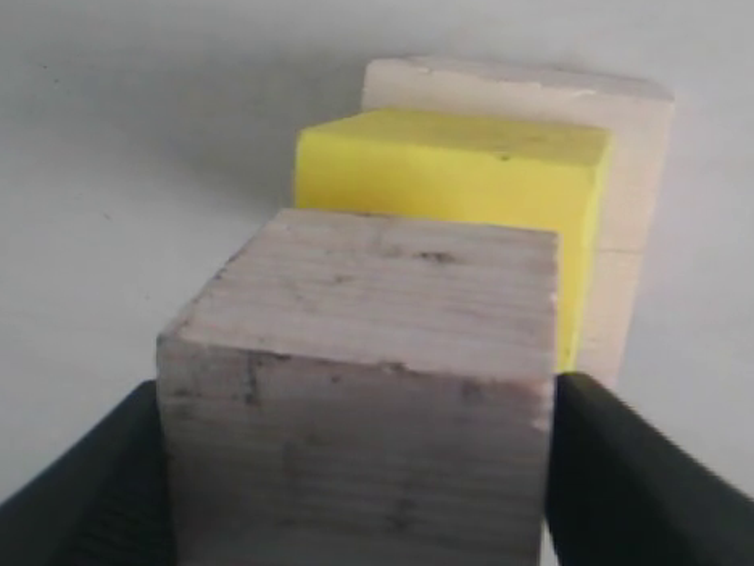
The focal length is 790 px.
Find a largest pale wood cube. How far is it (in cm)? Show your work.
Location: (355, 382)
Edge pixels: (163, 419), (548, 428)
Size in pixels = √((548 − 163)² + (428 − 419)²) = 385 px
Actual size ≈ 4.6 cm
Distance = focal length × actual size ÷ size in pixels = 790 × 4.6 ÷ 385 = 9.4 cm
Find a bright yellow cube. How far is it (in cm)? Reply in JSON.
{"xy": [384, 162], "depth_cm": 15.9}
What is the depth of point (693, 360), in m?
0.28
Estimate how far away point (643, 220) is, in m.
0.20
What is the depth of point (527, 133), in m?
0.18
